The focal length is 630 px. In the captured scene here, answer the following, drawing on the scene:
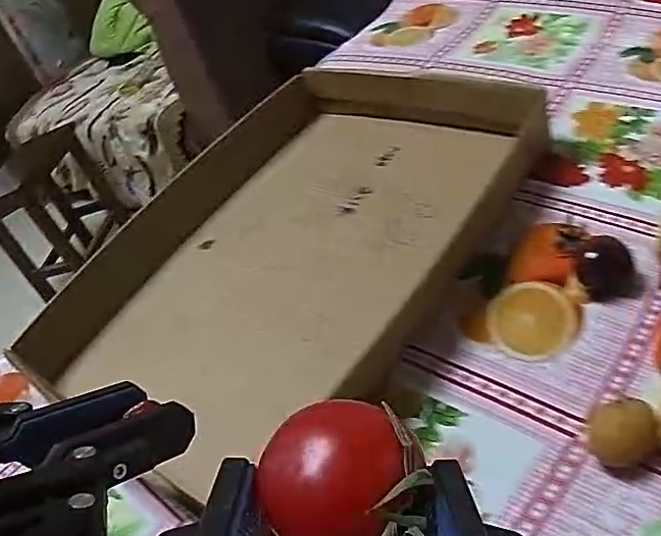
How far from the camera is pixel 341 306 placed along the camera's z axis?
0.323 m

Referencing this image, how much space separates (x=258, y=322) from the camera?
13.19 inches

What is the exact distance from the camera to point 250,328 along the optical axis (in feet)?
1.099

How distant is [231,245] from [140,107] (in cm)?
159.1

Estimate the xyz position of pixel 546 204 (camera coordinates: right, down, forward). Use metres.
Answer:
(0.119, -0.037, 0.334)

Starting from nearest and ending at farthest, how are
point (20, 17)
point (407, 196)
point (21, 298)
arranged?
1. point (407, 196)
2. point (21, 298)
3. point (20, 17)

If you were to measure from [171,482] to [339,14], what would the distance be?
1.349 m

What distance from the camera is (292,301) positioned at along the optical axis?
1.112 feet

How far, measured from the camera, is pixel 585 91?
0.398 m

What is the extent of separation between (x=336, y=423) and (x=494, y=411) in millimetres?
158

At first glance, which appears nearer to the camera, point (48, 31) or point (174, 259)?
point (174, 259)

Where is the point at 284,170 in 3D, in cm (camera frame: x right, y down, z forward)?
(-3.3, -6.9, 44.3)

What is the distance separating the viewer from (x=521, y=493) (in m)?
0.221

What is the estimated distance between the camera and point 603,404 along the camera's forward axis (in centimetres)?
21.6

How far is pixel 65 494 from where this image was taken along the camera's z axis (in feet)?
0.478

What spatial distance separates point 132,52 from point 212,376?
7.909 ft

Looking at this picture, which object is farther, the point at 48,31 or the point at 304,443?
the point at 48,31

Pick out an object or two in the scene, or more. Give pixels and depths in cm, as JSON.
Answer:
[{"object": "large red tomato", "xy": [336, 481], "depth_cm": 10.4}]
